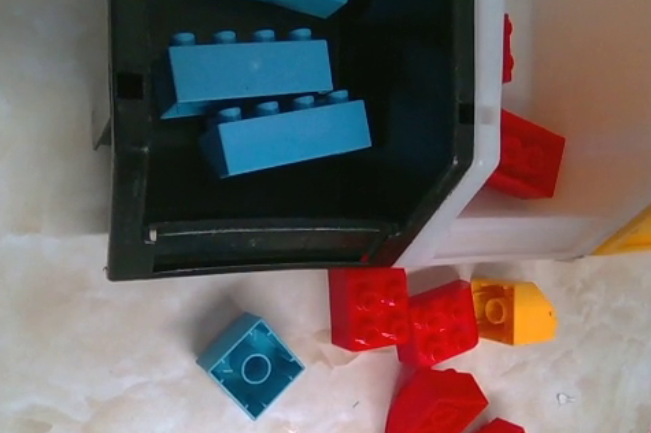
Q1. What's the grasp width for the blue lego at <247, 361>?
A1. 3.6 centimetres.

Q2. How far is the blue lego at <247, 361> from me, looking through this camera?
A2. 22.5 centimetres.

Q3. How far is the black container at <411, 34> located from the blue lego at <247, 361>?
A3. 14.2 centimetres.

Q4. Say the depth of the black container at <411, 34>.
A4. 20.1 centimetres.

